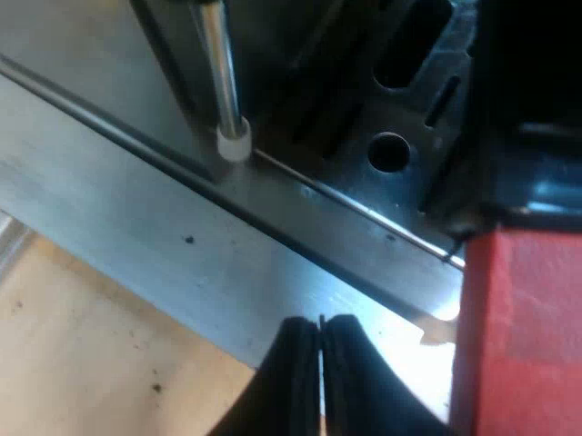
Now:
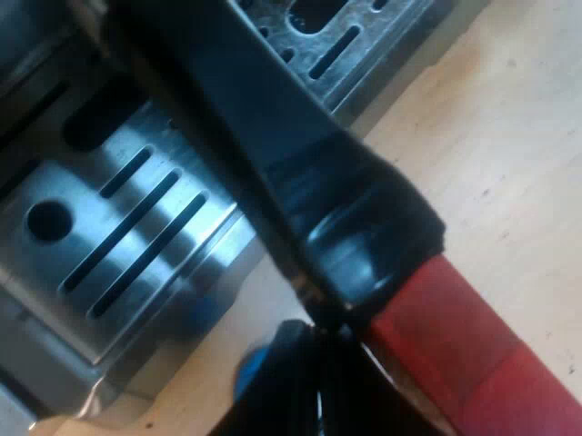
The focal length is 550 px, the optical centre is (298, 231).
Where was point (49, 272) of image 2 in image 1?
[402, 199]
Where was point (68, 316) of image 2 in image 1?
[430, 235]
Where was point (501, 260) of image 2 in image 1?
out of view
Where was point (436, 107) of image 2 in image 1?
out of view
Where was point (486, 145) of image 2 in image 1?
out of view
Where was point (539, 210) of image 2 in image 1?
out of view
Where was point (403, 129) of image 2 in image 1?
out of view
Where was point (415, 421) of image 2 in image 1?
on the gripper
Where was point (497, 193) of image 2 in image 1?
out of view
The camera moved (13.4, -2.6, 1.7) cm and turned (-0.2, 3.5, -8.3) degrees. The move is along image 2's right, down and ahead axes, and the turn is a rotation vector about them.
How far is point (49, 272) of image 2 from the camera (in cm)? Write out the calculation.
Same point in image 1: (402, 199)
Lens distortion: small
Without the rotation = (402, 199) rotated by (0.2, -3.5, 8.3) degrees = (371, 210)
Disparity in x = 371 − 49 = 322 px
Pixels from centre = 371 − 298 = 73 px
Depth = (focal length × move right − pixels from centre × move ahead) / disparity = (550 × 13.4 − 73 × 1.7) / 322 = (7370 − 124.1) / 322 = 7245.9 / 322 = 22.5 cm
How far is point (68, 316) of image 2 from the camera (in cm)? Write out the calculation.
Same point in image 1: (430, 235)
Lens distortion: small
Without the rotation = (430, 235) rotated by (0.2, -3.5, 8.3) degrees = (393, 249)
Disparity in x = 393 − 68 = 325 px
Pixels from centre = 393 − 298 = 95 px
Depth = (focal length × move right − pixels from centre × move ahead) / disparity = (550 × 13.4 − 95 × 1.7) / 325 = (7370 − 161.5) / 325 = 7208.5 / 325 = 22.2 cm
